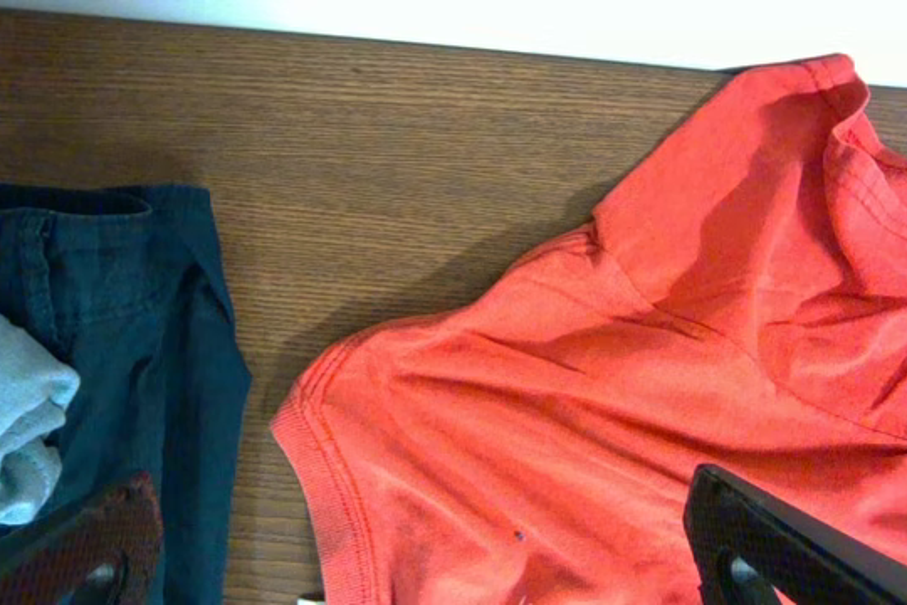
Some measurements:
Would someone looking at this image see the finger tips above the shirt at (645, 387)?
no
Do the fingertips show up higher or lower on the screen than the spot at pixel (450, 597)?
higher
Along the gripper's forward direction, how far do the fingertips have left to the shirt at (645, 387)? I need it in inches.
5.1
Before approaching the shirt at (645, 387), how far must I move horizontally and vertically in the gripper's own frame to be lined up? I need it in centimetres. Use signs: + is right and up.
9.7, -6.6
